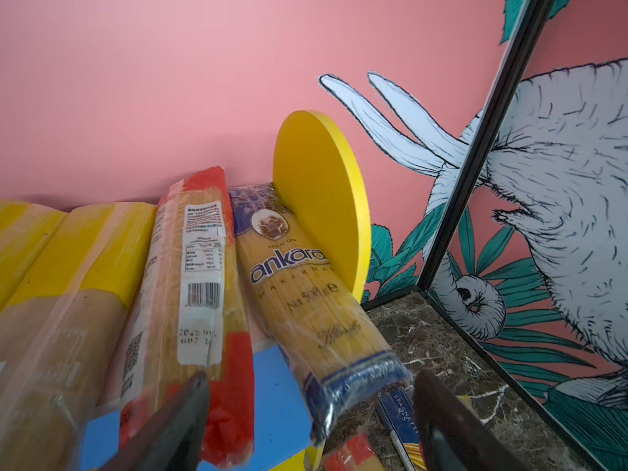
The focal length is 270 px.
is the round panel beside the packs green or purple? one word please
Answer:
yellow
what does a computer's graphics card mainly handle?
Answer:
rendering images and video
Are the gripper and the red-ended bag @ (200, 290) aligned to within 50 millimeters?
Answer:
nope
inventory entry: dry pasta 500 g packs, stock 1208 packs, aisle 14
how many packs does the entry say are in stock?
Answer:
1208 packs
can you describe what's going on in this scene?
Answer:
several packs of dry food that look like pasta are lying on a blue and yellow stand, near a dark marbled surface. behind them is a pink wall with drawings of a white rabbit-like animal and green leaves. two dark gripper tips poke in at the bottom.
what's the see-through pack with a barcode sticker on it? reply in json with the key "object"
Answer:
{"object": "bag of pasta"}
